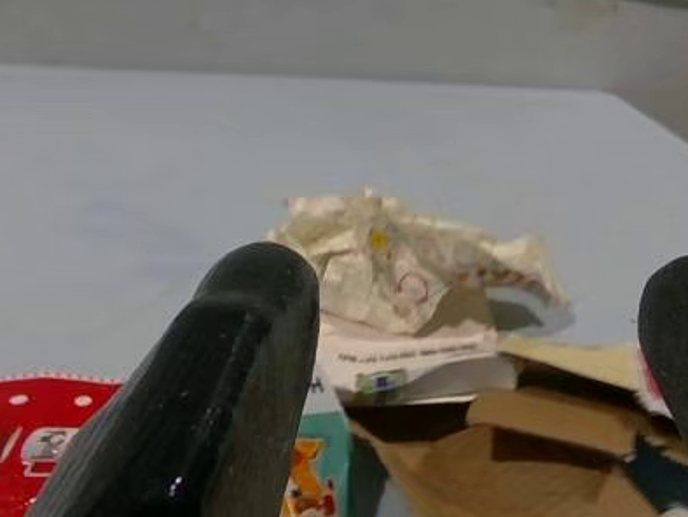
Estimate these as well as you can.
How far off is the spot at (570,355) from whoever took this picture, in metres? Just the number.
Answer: 0.278
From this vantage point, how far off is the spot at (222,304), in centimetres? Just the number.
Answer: 8.0
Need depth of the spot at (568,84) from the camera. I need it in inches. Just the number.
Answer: 32.8
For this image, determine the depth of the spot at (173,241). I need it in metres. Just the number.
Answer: 0.416
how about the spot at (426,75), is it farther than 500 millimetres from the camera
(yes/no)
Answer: yes
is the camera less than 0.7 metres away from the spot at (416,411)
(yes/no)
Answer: yes
